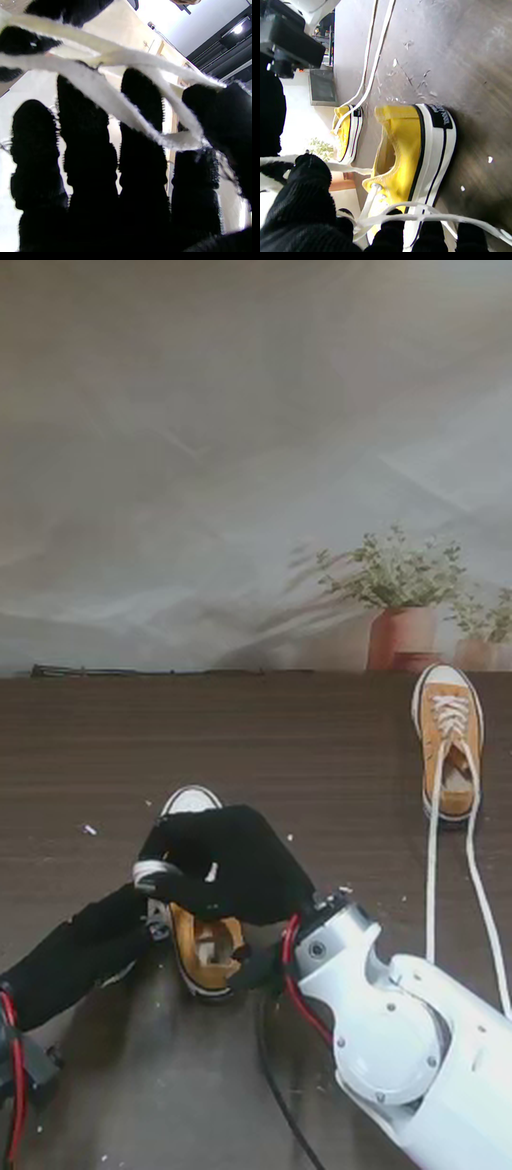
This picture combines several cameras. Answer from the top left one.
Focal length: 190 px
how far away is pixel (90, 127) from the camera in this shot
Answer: 8.2 cm.
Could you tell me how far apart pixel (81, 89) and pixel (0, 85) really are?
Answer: 44.7 cm.
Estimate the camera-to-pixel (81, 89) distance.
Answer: 8.2 cm.
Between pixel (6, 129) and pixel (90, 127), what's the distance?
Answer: 45.5 cm.
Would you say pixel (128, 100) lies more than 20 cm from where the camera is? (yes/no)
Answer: No.
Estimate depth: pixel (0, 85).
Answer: 43.1 cm.
